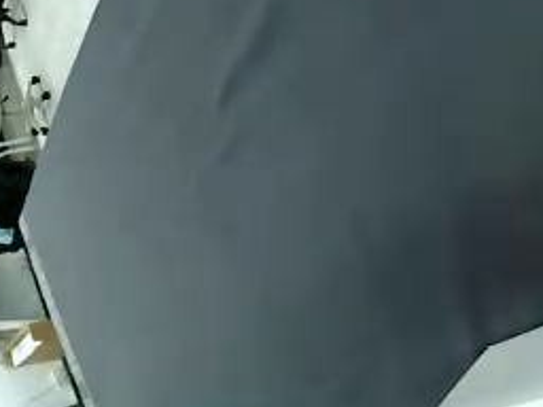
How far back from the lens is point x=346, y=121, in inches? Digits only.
16.1

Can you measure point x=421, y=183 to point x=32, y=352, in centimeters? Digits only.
284.0

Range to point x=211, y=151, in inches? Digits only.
21.3

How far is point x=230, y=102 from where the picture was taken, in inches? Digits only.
19.9

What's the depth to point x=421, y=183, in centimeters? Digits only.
36.8

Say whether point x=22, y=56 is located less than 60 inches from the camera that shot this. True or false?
false

